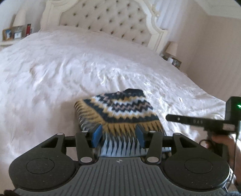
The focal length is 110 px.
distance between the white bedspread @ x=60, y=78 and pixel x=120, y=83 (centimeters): 23.8
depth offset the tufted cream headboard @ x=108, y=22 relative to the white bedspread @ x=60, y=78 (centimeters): 78.0
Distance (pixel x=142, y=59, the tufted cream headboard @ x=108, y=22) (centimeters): 73.9
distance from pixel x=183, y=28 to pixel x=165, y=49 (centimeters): 49.8
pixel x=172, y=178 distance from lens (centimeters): 4.1
